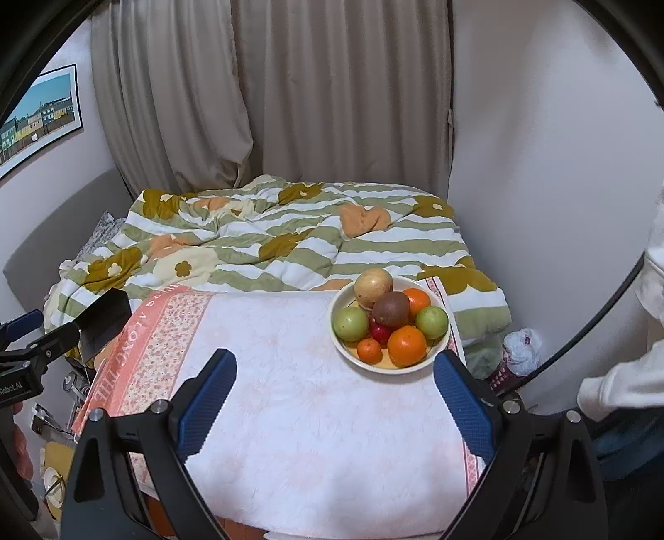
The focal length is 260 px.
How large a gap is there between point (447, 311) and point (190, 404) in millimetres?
455

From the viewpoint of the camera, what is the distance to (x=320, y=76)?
1.012 meters

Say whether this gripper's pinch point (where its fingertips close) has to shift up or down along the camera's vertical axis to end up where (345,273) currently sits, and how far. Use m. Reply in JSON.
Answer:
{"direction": "up", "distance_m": 0.070}

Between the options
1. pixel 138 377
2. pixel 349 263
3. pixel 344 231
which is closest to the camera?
pixel 138 377

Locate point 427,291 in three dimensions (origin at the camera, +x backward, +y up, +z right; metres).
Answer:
(-0.435, -0.014, 0.169)

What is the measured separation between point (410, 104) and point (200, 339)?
145.1 centimetres

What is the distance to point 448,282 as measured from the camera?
62.4cm

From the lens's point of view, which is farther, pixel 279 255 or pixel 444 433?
pixel 279 255

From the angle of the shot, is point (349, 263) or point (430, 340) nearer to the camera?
point (430, 340)

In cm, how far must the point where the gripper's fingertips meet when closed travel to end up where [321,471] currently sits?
24.2

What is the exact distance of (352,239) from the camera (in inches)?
37.32

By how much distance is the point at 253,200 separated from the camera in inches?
45.91

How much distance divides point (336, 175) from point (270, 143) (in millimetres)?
440

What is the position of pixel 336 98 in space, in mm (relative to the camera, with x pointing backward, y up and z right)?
(-1100, 986, 18)

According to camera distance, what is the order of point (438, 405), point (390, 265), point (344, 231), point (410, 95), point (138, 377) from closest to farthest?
point (438, 405) → point (138, 377) → point (390, 265) → point (344, 231) → point (410, 95)

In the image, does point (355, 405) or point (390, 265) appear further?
point (390, 265)

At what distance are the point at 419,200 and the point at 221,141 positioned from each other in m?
1.089

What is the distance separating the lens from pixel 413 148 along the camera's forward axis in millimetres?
1294

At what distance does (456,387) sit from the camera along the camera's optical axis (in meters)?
0.088

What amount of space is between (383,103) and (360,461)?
57.84 inches

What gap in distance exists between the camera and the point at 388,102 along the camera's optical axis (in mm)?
1090

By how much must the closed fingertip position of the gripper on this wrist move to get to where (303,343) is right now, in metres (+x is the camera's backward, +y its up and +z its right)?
(-0.281, -0.062, -0.049)

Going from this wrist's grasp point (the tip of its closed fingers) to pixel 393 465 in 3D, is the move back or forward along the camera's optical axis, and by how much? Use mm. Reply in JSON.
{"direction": "forward", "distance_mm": 132}

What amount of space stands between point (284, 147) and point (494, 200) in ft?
3.704

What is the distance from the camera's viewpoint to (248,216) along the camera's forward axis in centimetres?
110.7

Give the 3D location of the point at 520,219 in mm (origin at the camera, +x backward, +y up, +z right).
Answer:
(-696, 225, 658)

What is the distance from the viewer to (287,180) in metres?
1.463
